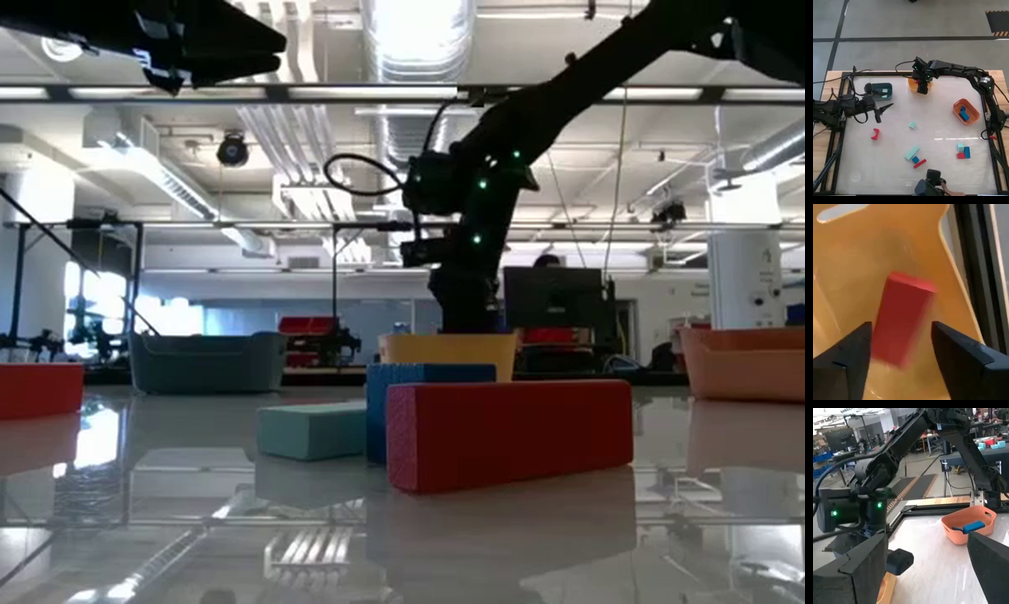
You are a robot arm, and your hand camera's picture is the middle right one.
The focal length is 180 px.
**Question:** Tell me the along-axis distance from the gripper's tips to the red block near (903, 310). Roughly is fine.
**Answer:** 1 centimetre

